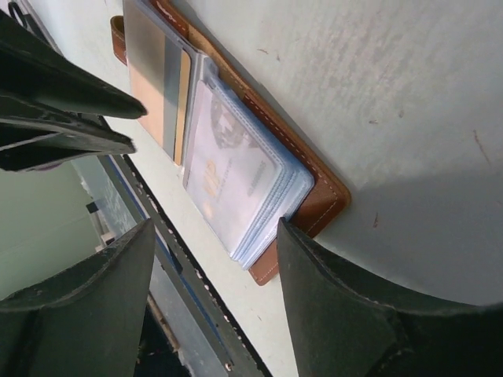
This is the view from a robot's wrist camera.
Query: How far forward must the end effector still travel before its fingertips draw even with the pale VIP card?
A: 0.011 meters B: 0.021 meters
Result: B
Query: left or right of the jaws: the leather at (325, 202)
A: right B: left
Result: A
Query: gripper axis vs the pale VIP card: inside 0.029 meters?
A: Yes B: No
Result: A
